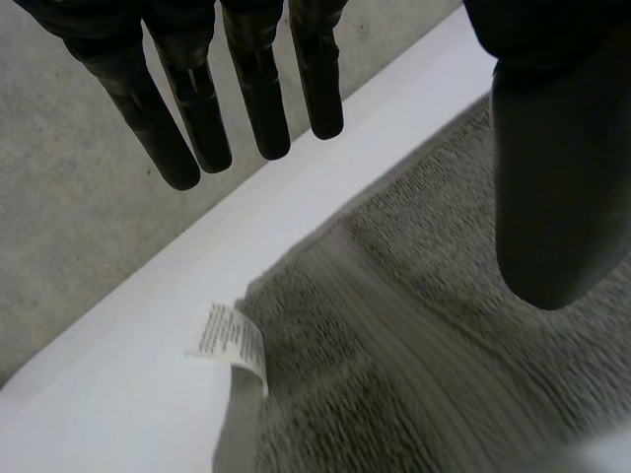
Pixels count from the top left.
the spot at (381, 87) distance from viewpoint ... 58 centimeters
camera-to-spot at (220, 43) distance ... 56 centimeters
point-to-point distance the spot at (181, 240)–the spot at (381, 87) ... 38 centimeters
